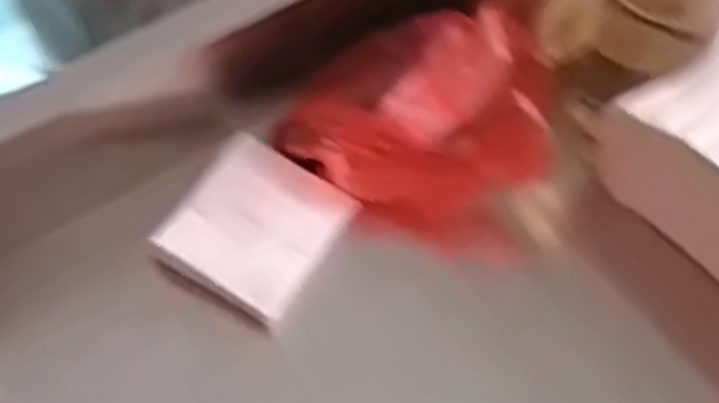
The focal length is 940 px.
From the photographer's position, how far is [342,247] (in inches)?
22.90

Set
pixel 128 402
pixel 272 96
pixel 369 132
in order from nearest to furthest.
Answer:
pixel 128 402 → pixel 369 132 → pixel 272 96

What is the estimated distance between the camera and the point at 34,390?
538 millimetres

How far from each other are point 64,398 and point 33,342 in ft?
0.141

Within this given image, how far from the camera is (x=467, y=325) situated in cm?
56.6

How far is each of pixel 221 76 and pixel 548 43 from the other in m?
0.209

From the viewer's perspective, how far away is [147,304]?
1.860ft

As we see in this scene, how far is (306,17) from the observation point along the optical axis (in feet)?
1.933

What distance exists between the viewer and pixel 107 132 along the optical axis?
2.044ft

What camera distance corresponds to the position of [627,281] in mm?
566

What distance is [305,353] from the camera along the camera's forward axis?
545 millimetres

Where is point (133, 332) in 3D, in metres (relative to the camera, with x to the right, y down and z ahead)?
(-0.134, 0.078, 0.559)

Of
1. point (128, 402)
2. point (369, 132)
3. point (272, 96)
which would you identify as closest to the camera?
point (128, 402)

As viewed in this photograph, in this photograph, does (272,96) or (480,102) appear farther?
(272,96)

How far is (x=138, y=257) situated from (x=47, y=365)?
82 millimetres

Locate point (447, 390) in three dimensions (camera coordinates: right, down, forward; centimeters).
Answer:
(5.2, 11.2, 56.1)

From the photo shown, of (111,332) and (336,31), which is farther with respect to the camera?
(336,31)

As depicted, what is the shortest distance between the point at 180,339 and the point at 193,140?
161mm

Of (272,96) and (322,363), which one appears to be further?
(272,96)

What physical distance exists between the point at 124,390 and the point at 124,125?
7.16 inches

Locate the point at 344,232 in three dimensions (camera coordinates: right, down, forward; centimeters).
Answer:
(-0.9, 1.9, 58.8)

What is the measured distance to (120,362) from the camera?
21.55 inches

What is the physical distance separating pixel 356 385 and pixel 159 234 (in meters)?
0.150
